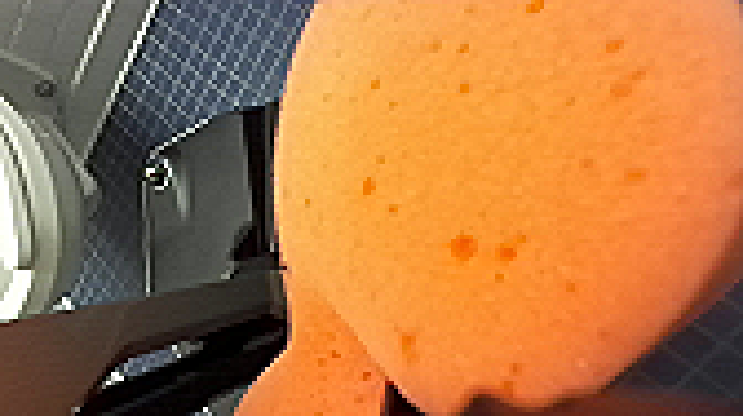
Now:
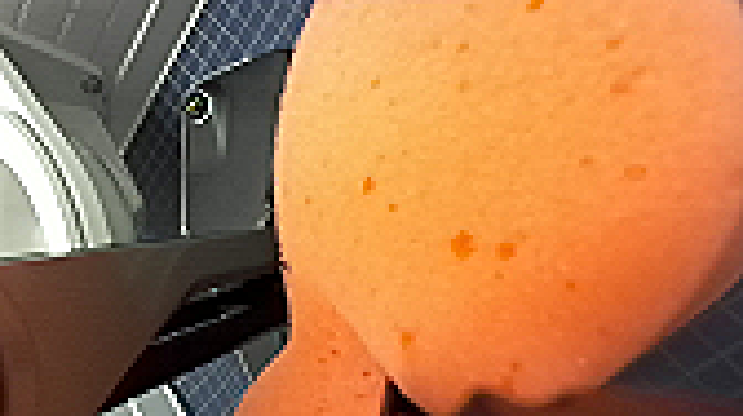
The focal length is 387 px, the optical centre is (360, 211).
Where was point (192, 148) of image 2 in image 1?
[154, 216]
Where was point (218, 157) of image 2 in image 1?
[181, 222]
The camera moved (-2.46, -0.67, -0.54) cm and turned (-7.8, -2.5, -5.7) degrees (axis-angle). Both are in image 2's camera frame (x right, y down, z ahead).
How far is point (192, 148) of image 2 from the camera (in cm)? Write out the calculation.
Same point in image 1: (154, 216)
Lens distortion: small
Corrected for the turn = (154, 216) rotated by (7.8, 2.5, 5.7) degrees = (176, 144)
Disparity in x = 176 - 192 = -16 px
Pixels from centre = 176 - 360 = -184 px
Depth = (focal length × move right - pixels from centre × move ahead) / disparity = (387 × (-2.46) - (-184) × (-0.54)) / (-16) = (-952.02 - 99.36) / (-16) = -1051.38 / (-16) = 65.7 cm
